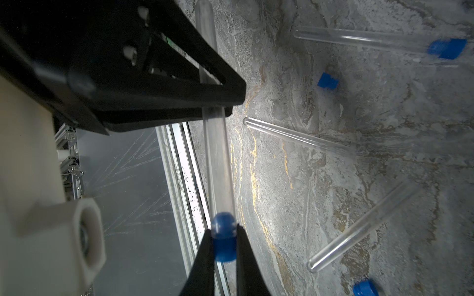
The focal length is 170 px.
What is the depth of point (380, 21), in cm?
18.8
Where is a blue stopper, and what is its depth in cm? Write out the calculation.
Position in the image: (224, 240)
Endpoints: (213, 237), (236, 237)
Size in pixels = 236 - 213 = 23 px
Actual size: about 1.2 cm
Depth = focal length * actual size / size in pixels = 170 * 1.2 / 23 = 8.9 cm
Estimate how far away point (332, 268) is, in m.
0.205
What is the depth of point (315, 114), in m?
0.218
